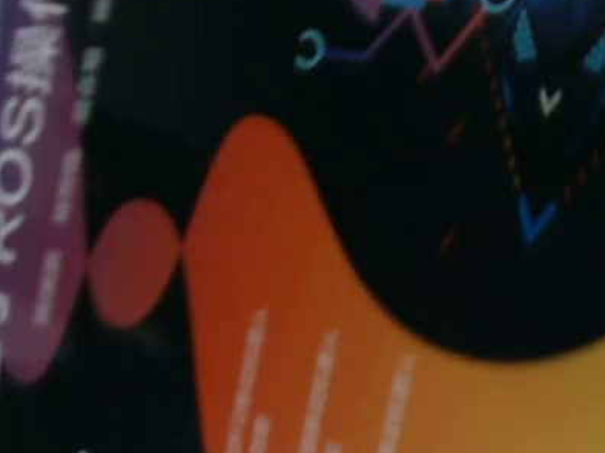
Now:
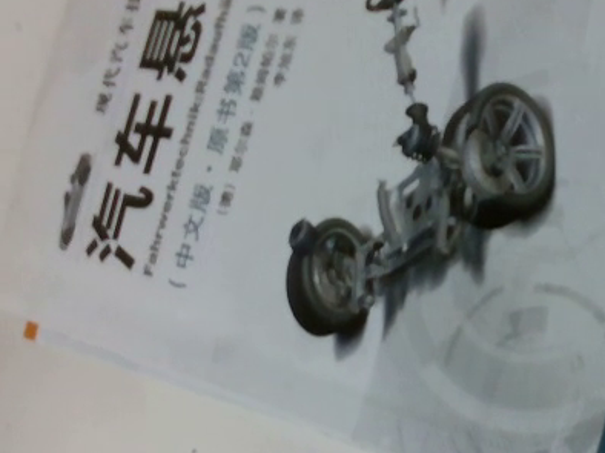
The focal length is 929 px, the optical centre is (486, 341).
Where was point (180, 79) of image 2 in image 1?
out of view
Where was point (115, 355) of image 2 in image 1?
out of view
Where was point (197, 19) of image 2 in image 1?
out of view
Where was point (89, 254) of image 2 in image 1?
out of view
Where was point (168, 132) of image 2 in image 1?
out of view
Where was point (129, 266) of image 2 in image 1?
out of view
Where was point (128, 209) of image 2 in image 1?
out of view
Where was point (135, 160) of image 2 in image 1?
out of view
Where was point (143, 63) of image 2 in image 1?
out of view
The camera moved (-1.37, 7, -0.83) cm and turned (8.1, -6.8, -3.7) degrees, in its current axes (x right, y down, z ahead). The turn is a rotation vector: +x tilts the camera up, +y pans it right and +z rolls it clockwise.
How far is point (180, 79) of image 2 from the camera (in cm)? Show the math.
Match in image 1: out of view, so can't triangulate
Depth by eye: about 25.6 cm
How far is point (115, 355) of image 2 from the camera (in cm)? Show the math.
Match in image 1: out of view, so can't triangulate
Depth by eye: about 25.8 cm
